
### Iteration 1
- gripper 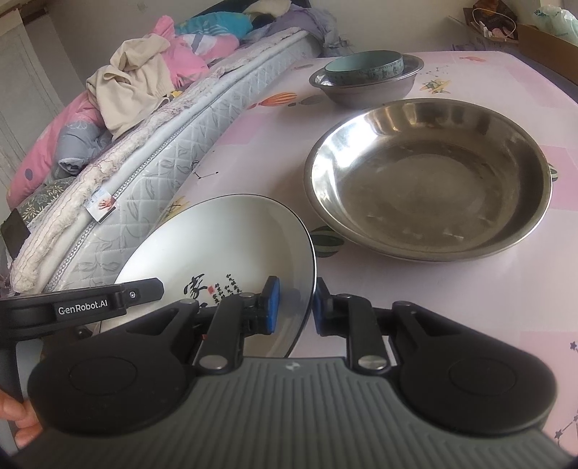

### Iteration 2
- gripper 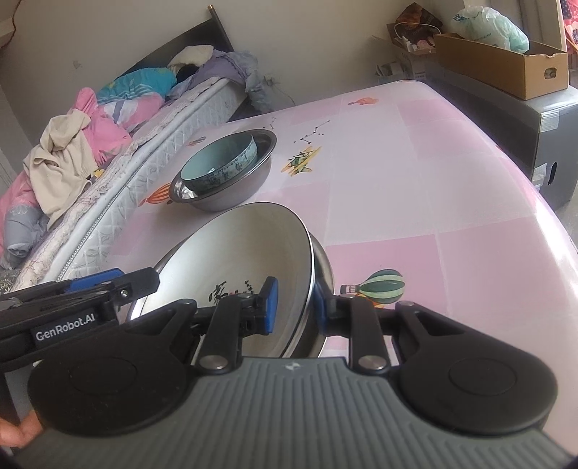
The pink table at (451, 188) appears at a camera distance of 23.8 centimeters.
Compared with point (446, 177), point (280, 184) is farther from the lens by 10.0 centimeters.
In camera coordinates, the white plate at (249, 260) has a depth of 18.4 centimeters.
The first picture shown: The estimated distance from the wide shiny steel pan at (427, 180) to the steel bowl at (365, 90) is 15.9 centimeters.
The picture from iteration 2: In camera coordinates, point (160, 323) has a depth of 7.3 centimeters.
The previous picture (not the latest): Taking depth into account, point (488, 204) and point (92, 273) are 64.2 centimeters apart.
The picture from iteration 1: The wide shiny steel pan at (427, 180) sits 20.8 centimeters from the camera.
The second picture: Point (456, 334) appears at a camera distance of 6.2 centimeters.
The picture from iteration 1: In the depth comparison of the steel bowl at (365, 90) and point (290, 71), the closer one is the steel bowl at (365, 90).
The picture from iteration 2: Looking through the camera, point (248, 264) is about 18.3 centimeters away.
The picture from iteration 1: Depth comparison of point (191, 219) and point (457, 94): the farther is point (457, 94).
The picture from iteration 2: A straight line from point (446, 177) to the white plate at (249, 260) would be 21.6 centimeters long.
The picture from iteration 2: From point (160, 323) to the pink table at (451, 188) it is 26.9 centimeters.
